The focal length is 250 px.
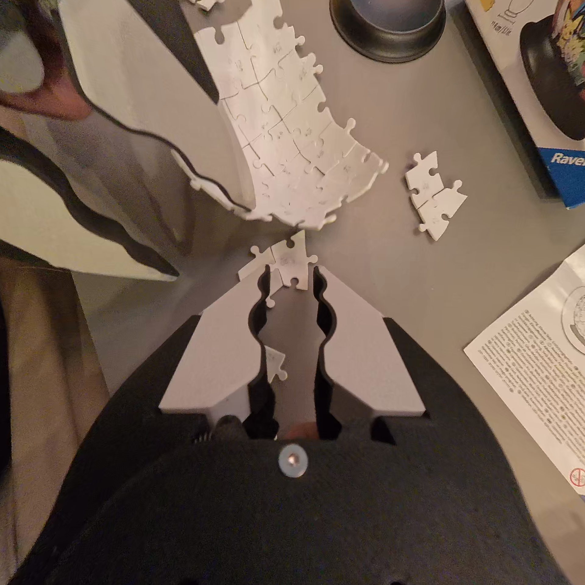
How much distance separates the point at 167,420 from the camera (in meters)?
0.06

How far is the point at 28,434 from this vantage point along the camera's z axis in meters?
0.14

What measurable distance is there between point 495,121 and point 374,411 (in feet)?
0.80

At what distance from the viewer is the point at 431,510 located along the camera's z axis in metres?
0.04

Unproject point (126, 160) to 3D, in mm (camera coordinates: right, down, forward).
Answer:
(-113, -90, 167)

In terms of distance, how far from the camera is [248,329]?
8.7 centimetres

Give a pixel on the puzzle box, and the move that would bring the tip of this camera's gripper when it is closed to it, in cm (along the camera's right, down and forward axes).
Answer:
(538, 95), offset (16.3, -11.7, 1.1)

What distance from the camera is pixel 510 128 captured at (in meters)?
0.19

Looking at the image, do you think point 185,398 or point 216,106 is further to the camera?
point 216,106

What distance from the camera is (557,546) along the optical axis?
158 millimetres

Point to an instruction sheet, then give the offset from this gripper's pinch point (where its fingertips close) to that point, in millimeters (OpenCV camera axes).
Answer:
[538, 364], offset (169, 64, 16)

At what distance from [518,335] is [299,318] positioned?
0.15 m

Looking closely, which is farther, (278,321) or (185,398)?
(278,321)

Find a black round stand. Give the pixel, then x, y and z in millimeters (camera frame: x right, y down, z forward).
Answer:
(386, 28), at (67, -189, 176)

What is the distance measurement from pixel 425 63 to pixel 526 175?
11.6 centimetres

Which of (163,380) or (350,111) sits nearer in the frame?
(163,380)

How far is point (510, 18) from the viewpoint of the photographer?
0.16 metres

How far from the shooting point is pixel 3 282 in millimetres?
152

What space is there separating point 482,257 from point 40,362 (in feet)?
0.98

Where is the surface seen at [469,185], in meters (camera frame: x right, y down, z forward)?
(0.131, -0.079, 0.181)
